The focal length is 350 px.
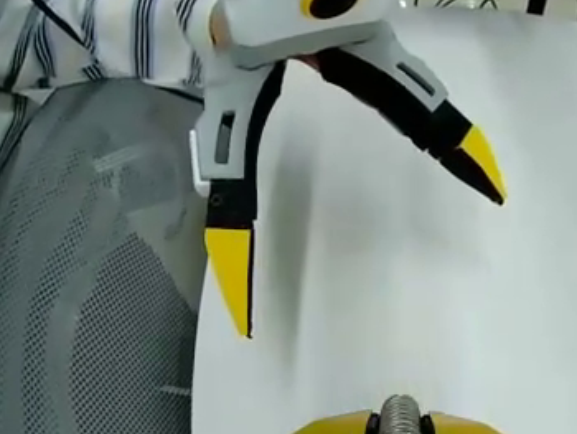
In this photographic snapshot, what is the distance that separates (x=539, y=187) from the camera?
0.760 feet

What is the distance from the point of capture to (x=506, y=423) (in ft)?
0.509

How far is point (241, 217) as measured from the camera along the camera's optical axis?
15.2 cm

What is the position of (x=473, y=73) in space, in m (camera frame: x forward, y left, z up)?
(0.325, -0.190, 0.167)

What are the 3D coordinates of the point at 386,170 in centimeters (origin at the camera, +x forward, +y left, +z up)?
(28.1, -8.0, 3.9)

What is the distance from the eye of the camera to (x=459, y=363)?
0.610ft

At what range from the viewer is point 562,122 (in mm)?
259

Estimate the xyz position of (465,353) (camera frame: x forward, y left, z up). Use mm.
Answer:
(188, -109, -87)

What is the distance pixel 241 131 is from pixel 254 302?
0.138m

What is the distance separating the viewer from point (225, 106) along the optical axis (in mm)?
162

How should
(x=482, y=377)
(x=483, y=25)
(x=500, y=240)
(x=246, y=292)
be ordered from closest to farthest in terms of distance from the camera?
(x=246, y=292) < (x=482, y=377) < (x=500, y=240) < (x=483, y=25)

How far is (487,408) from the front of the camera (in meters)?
0.165

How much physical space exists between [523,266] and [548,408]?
0.340 feet

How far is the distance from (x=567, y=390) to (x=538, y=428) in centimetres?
3.3

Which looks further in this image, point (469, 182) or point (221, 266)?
point (469, 182)

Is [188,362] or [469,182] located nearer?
[469,182]

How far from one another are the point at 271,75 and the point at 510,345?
0.215 m

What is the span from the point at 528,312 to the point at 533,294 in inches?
0.57

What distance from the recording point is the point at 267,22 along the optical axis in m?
0.131

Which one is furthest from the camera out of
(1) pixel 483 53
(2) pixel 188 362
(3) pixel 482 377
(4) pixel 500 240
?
(1) pixel 483 53

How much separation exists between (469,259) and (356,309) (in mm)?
87

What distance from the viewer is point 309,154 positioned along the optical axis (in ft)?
1.034

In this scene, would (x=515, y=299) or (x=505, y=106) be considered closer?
(x=515, y=299)
